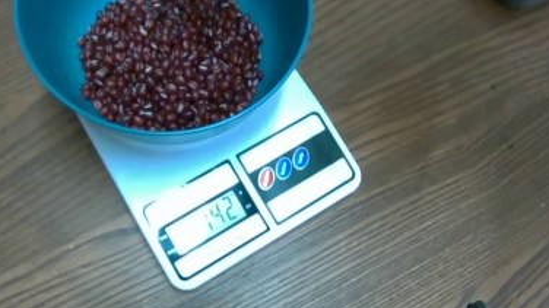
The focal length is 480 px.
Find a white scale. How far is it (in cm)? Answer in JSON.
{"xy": [219, 191], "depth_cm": 32.2}
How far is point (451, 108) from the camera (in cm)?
37.2
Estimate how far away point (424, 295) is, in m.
0.329
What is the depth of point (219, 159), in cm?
32.5
